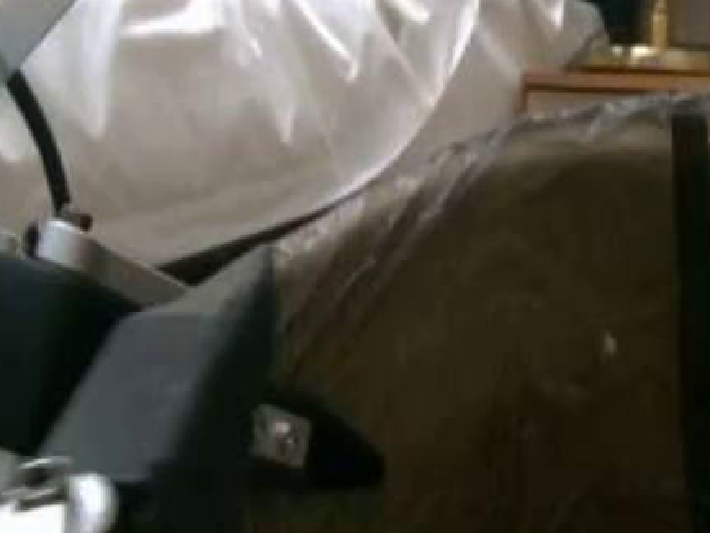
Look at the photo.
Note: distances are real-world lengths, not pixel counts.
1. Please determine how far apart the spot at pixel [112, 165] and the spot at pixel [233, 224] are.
4.9 inches
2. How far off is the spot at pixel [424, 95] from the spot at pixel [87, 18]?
12.8 inches
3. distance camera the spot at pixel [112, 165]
24.9 inches
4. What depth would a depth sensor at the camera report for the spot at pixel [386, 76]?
30.2 inches
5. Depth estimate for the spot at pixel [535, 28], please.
40.2 inches
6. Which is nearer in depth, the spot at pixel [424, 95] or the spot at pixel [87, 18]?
the spot at pixel [87, 18]
